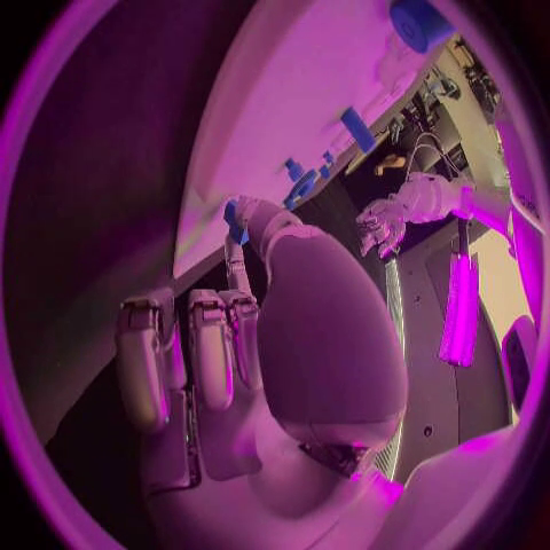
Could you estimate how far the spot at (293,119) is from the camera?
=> Somewhere near 70mm.
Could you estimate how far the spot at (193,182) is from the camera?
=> Somewhere near 75mm.
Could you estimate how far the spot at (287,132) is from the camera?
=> Somewhere near 77mm.
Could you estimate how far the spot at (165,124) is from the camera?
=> Somewhere near 42mm.
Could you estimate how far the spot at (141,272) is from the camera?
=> Somewhere near 104mm.
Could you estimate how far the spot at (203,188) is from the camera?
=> Somewhere near 74mm.
